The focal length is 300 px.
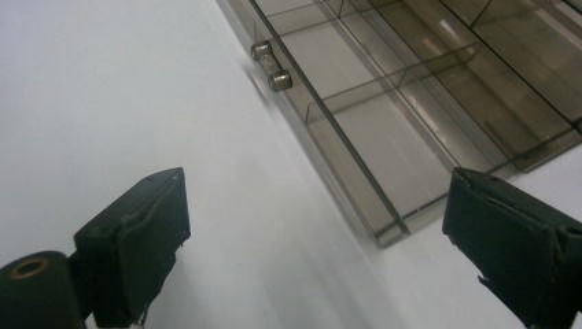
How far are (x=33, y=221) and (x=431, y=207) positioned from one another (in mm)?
196

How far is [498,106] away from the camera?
0.180m

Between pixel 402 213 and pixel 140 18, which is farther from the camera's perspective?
pixel 140 18

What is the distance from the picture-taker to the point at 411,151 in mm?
173

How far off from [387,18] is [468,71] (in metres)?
0.073

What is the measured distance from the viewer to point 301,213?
0.499ft

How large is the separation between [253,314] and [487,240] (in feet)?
0.325

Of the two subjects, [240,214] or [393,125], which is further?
[393,125]

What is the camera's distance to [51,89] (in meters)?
0.170

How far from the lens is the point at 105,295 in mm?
61

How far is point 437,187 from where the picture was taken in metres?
0.164

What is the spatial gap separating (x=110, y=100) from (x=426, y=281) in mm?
195

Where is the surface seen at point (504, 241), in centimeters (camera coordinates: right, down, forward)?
(5.0, 1.8, 6.9)

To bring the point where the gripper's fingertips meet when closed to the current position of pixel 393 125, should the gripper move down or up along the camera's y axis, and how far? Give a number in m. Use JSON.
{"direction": "up", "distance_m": 0.030}

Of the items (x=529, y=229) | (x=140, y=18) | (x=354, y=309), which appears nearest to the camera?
(x=529, y=229)

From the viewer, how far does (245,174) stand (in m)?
0.158

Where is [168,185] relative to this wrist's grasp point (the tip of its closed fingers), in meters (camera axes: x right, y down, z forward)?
(-0.042, -0.001, -0.032)

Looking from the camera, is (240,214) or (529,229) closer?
(529,229)

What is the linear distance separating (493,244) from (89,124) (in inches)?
7.41

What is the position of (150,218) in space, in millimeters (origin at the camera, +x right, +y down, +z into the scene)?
(-33, 13, 70)

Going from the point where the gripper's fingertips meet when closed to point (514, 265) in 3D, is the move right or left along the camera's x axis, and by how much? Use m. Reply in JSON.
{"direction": "right", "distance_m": 0.042}

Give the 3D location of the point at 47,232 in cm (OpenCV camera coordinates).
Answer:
(-11.3, 3.2, 13.7)

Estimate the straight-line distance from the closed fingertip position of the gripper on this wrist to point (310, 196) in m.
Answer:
0.045

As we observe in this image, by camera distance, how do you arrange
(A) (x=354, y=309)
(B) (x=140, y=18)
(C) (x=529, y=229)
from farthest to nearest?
1. (B) (x=140, y=18)
2. (A) (x=354, y=309)
3. (C) (x=529, y=229)

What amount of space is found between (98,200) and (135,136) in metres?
0.038

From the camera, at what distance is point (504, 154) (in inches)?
6.91

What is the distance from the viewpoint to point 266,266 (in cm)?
14.0
